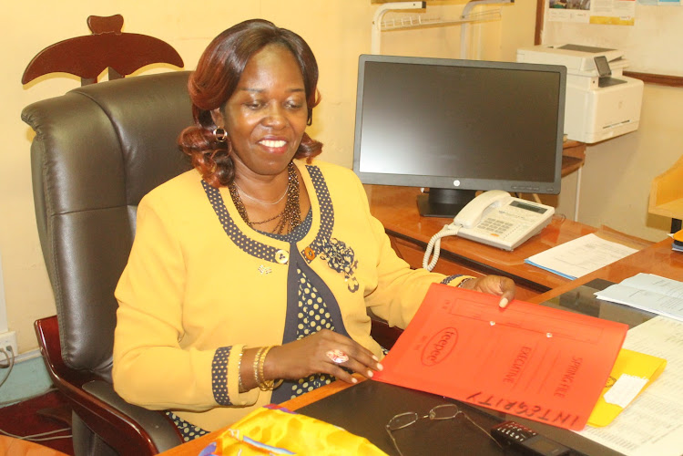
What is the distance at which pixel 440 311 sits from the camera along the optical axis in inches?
50.6

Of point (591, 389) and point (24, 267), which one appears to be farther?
point (24, 267)

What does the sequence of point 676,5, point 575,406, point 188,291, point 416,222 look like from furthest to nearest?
point 676,5, point 416,222, point 188,291, point 575,406

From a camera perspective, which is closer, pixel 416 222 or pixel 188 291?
pixel 188 291

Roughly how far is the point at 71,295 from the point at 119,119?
1.17 ft

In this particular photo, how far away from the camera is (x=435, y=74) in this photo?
212 centimetres

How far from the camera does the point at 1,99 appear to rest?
2047 mm

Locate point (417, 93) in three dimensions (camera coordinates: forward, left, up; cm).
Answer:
(213, -23, 40)

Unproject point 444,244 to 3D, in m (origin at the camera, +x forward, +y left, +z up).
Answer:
(1.96, -0.29, -0.05)

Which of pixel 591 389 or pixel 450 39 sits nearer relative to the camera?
pixel 591 389

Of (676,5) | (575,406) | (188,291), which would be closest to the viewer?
(575,406)

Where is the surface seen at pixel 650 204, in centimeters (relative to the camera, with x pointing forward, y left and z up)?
(226, -98, 7)

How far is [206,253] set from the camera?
1.32 m

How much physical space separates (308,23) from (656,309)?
1783 mm

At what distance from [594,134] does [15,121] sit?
2079 mm

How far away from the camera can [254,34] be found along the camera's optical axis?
4.32ft

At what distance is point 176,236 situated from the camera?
1.30 meters

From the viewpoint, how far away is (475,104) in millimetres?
2121

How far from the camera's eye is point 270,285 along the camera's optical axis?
1349 millimetres

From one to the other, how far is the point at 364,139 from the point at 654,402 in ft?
4.17

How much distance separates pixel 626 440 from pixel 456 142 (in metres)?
1.28

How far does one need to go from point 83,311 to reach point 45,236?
159 millimetres

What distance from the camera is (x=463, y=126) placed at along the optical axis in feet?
6.98
